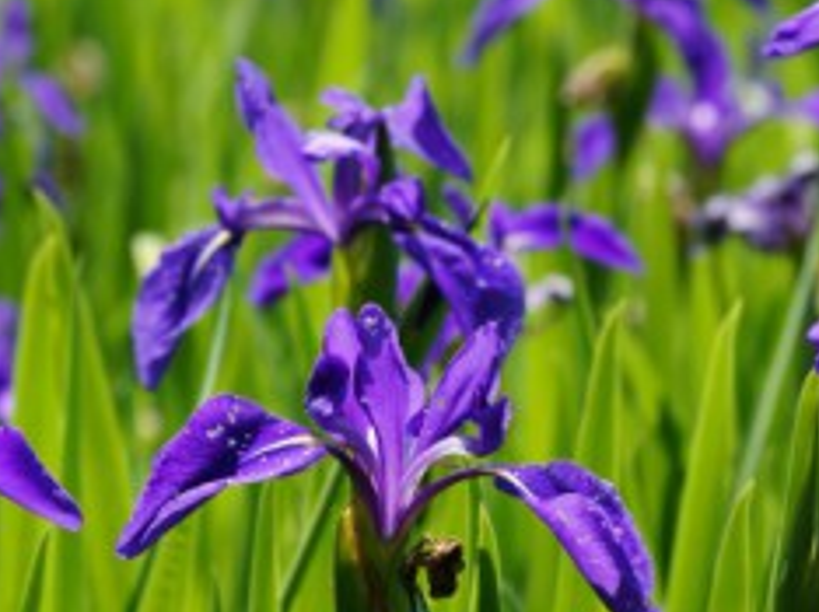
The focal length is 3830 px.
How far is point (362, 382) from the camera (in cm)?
69.7
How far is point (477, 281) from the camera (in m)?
0.833
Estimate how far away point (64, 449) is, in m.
0.904
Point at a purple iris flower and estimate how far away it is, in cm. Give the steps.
Position in the image: (393, 452)
Edge pixels: (190, 424), (617, 494)
Apparent size = √((617 − 190)² + (494 − 424)²) = 433 px
Physical size ≈ 7.8 cm
Distance from the camera = focal length × physical size / apparent size = 3830 × 7.8 / 433 = 69.0 cm
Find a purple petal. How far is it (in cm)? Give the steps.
Position in the image: (215, 463)
Edge pixels: (120, 540), (295, 424)
Apparent size = √((295 − 120)² + (540 − 424)²) = 210 px
Physical size ≈ 3.8 cm
Distance from the camera = focal length × physical size / apparent size = 3830 × 3.8 / 210 = 69.3 cm
